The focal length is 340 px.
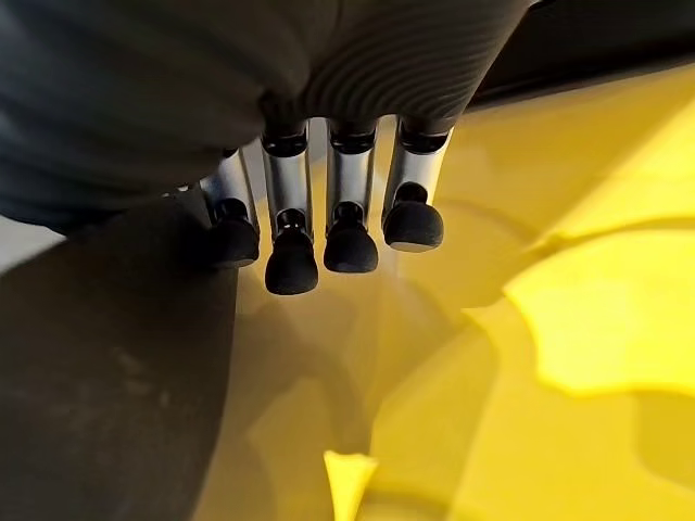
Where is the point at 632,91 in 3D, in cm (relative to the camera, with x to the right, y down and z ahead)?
(14.7, -9.1, 16.6)

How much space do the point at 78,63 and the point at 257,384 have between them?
6.35 inches

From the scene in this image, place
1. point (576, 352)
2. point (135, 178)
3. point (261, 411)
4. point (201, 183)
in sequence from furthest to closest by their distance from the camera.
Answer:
point (261, 411), point (576, 352), point (201, 183), point (135, 178)

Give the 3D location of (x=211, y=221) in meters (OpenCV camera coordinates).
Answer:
(-0.035, -0.016, 0.101)

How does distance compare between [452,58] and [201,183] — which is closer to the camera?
[452,58]

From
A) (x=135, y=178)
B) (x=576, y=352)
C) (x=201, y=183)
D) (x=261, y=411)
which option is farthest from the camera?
(x=261, y=411)

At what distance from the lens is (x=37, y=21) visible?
41mm

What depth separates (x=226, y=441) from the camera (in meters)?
0.17

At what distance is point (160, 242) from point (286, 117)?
40mm

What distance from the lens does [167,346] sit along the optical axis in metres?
0.07

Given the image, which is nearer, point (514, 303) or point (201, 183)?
point (201, 183)

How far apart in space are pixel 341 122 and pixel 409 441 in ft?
0.39

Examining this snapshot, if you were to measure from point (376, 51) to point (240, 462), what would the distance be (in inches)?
6.67

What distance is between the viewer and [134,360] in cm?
6.1

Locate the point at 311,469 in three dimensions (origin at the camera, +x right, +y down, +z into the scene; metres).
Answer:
(-0.008, 0.082, 0.146)

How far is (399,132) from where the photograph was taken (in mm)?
95

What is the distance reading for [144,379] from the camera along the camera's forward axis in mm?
63

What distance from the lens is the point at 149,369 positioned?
0.07 m

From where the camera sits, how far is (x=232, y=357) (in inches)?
7.87

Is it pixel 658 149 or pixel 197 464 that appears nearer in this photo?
pixel 197 464

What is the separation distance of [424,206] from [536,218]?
9.1cm

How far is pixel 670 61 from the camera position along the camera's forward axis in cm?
15.9
